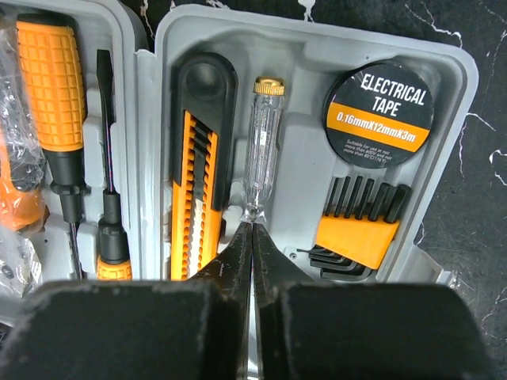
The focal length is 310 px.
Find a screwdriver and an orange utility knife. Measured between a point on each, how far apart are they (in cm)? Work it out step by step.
Screwdriver: at (48, 47), depth ≈ 12.3 cm
Orange utility knife: at (204, 87), depth ≈ 12.4 cm
Difference across the image ≈ 6.5 cm
Depth difference = 12.4 − 12.3 = 0.1 cm
Straight-line distance = √(difference across the image² + depth difference²) = √(6.5² + 0.1²) = 6.5 cm
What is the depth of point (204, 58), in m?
0.121
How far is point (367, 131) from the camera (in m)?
0.128
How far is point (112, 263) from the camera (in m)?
0.169
